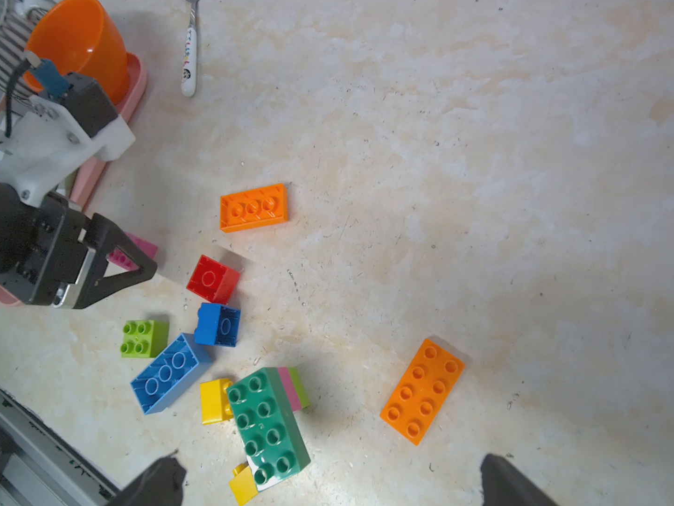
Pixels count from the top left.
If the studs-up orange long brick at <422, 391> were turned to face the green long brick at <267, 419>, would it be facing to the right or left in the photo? left
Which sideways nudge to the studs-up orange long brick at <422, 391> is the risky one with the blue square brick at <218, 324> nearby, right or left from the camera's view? left
